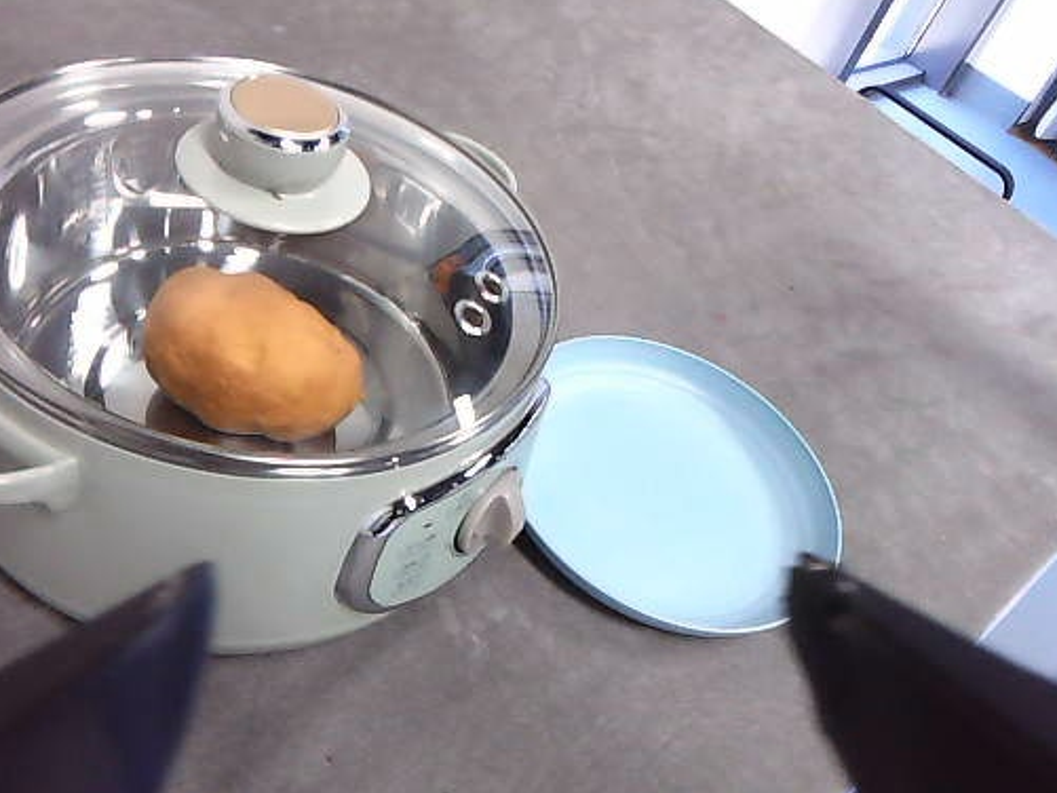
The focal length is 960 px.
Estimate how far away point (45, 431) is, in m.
0.300
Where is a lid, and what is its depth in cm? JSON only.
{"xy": [55, 220], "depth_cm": 39.4}
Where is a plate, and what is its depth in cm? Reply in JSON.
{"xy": [674, 490], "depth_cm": 53.1}
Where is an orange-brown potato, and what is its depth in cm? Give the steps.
Position in the image: (243, 353)
Endpoints: (154, 297), (340, 417)
Apparent span = sqrt((340 - 154)^2 + (417 - 297)^2) = 221 px
Real span ≈ 8.9 cm
Depth = focal length * real span / apparent span = 960 * 8.9 / 221 = 38.7 cm
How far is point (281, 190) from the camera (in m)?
0.341
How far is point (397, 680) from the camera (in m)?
0.416
